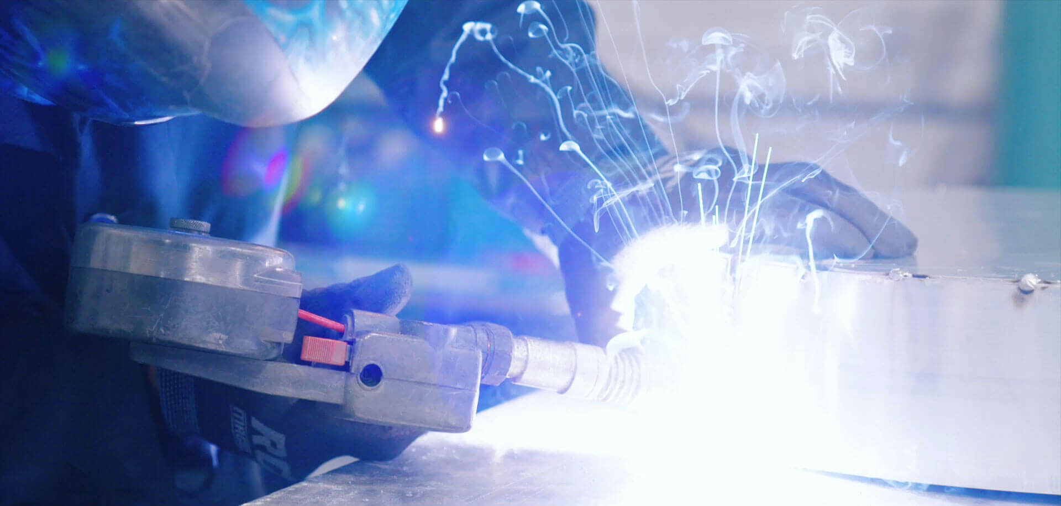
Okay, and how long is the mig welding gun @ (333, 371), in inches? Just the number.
12.4
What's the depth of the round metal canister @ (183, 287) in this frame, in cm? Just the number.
33.9
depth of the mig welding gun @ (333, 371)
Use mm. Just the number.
378
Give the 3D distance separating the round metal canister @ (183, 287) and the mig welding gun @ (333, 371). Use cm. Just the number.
9.0
